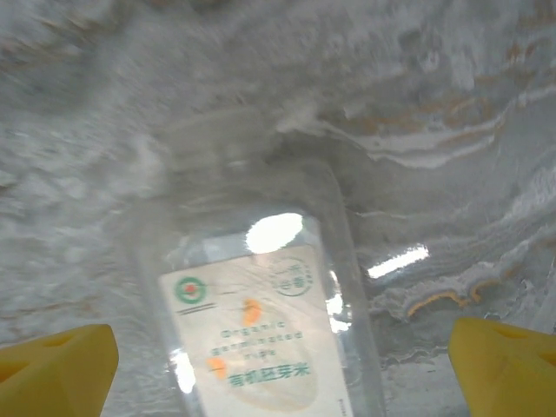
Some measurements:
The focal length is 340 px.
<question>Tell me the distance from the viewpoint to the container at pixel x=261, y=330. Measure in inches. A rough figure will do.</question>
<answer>5 in</answer>
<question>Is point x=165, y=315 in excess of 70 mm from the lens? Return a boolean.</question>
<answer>true</answer>
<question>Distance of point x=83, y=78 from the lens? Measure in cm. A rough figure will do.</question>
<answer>17 cm</answer>
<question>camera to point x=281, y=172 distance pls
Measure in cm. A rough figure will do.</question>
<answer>17 cm</answer>
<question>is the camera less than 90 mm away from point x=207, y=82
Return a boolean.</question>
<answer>false</answer>
